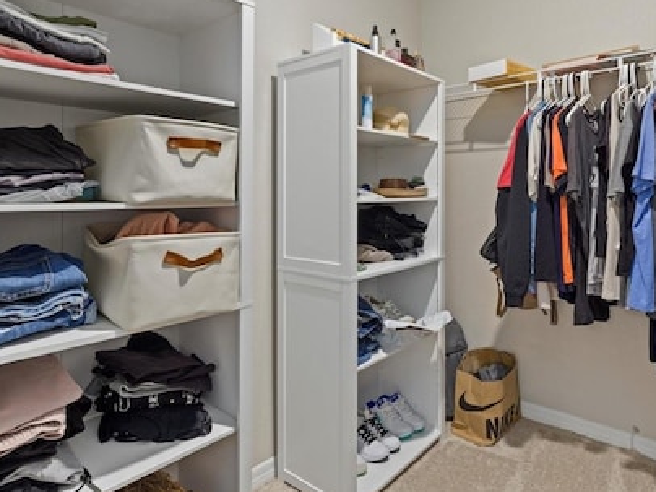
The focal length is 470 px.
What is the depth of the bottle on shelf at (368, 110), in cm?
203.5
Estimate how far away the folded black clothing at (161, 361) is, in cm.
142.6
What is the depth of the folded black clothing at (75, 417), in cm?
129.1
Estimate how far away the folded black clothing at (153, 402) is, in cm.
138.2
